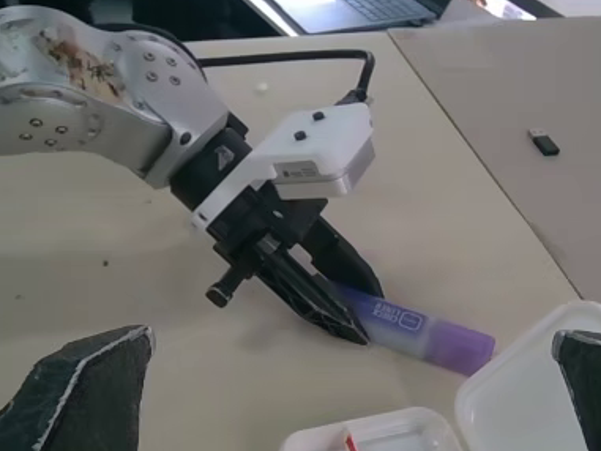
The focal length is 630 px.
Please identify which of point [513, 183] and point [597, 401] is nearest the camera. point [597, 401]
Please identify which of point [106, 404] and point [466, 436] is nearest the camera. point [106, 404]
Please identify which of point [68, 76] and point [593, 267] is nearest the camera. point [68, 76]
